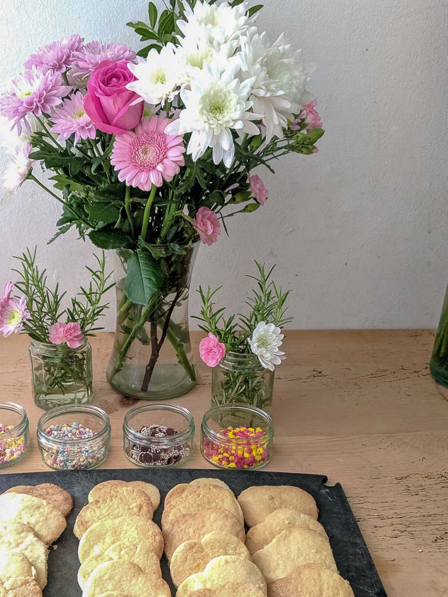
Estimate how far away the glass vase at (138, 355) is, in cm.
112.8
